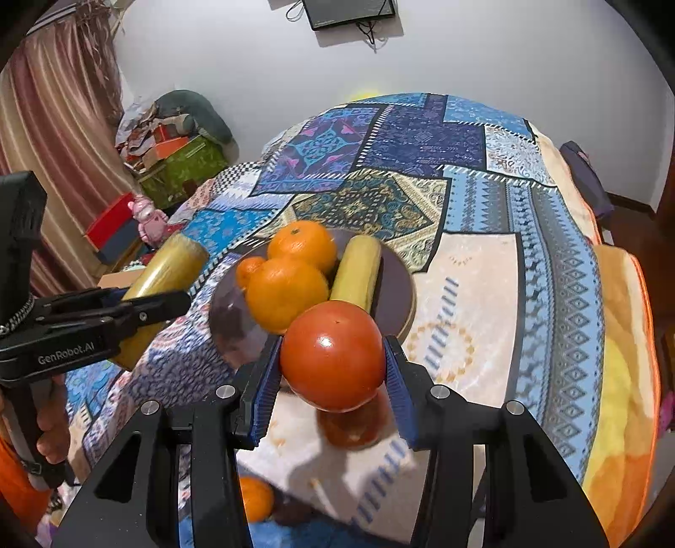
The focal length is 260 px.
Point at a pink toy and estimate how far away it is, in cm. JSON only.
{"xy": [151, 219], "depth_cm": 81.9}
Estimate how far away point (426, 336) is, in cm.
19.7
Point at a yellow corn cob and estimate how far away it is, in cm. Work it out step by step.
Position in the image: (359, 265)
Opposite edges: (339, 265), (377, 276)
Apparent span = √((377 - 339)² + (276 - 265)²) = 40 px
Actual span ≈ 3.4 cm
Distance = focal length × actual span / apparent span = 260 × 3.4 / 40 = 22.1 cm
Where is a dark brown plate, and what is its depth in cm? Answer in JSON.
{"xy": [240, 339], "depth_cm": 21.7}
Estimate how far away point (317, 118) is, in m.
0.532
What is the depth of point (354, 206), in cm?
34.3
